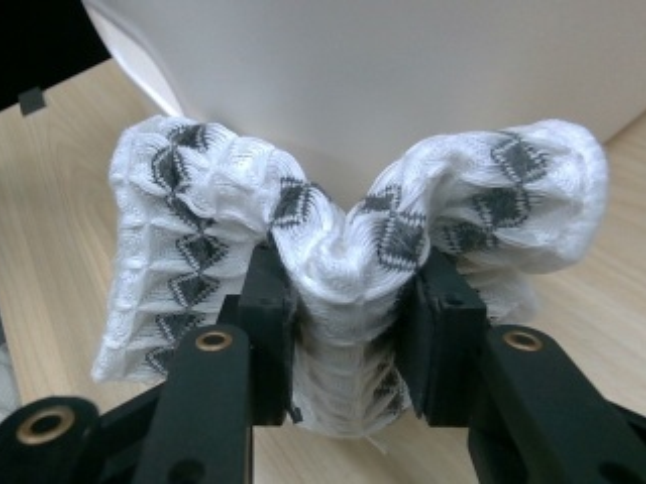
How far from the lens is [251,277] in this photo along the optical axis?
84mm

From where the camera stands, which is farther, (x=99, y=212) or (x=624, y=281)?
(x=99, y=212)

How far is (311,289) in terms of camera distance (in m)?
0.080

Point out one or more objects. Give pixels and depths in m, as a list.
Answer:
- patterned sock [340,251]: 0.083 m

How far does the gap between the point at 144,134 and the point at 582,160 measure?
9.7 centimetres

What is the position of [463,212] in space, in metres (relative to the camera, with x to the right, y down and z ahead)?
(0.029, -0.006, 0.093)

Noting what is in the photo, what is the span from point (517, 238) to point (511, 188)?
0.037ft

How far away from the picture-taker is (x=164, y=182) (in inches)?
3.89

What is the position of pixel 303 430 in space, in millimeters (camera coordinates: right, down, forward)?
(-7, 67, 155)

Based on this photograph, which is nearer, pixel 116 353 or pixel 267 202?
pixel 267 202

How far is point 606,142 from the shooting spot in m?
0.223

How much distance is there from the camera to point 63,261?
0.230 meters

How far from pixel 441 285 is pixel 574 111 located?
0.503 feet

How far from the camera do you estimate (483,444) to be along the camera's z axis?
0.239ft

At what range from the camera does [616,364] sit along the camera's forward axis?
153 mm

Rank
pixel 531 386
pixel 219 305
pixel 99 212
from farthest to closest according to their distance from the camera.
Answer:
pixel 99 212 → pixel 219 305 → pixel 531 386

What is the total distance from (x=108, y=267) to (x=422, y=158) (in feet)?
0.625

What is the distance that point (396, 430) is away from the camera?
150 mm
